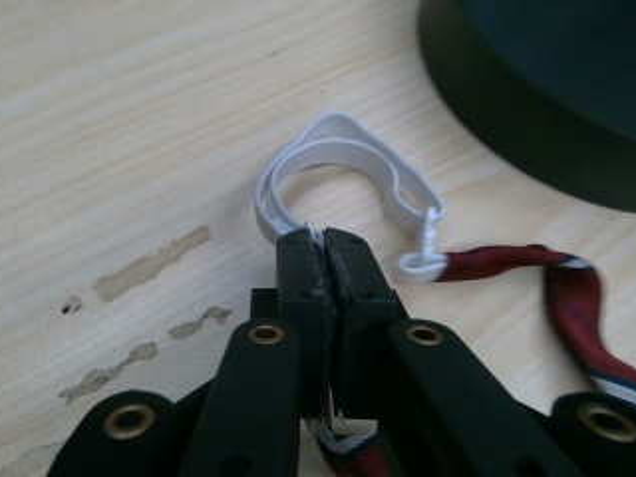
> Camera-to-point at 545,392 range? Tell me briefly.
I'd say 12.4 cm.
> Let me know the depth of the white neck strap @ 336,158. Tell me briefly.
Its depth is about 14.6 cm.
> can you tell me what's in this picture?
a black gripper is over a light wooden table with a looped white strap joined to dark red striped fabric, and part of a dark round object sits in the top right corner.
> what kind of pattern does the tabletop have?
it has a pale wood grain with a few worn, brownish patches.
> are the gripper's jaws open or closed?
the jaws look closed, with the two fingertips pressed together.
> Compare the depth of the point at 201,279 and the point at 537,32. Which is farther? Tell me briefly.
The point at 537,32 is deeper.
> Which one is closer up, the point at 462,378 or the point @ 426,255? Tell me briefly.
Looks like the point at 462,378.
